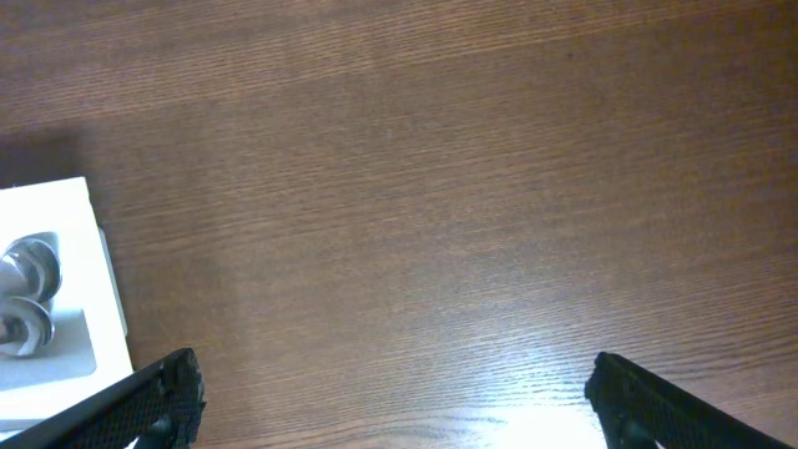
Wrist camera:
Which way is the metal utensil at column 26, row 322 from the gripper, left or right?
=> left
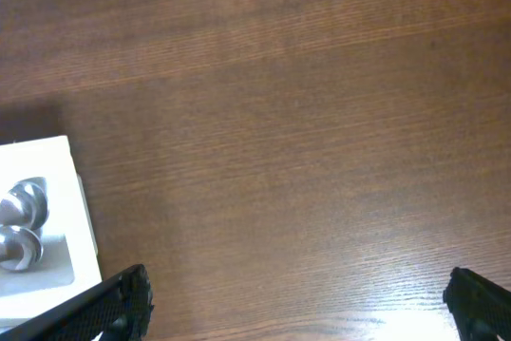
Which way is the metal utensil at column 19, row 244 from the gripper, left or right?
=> left
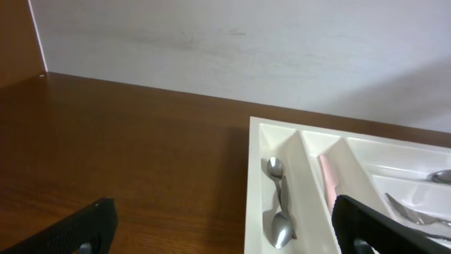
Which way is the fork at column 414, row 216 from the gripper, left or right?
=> right
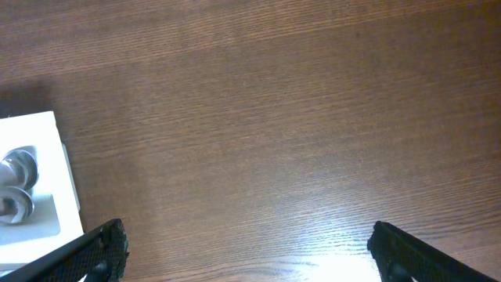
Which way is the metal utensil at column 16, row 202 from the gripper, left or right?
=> left
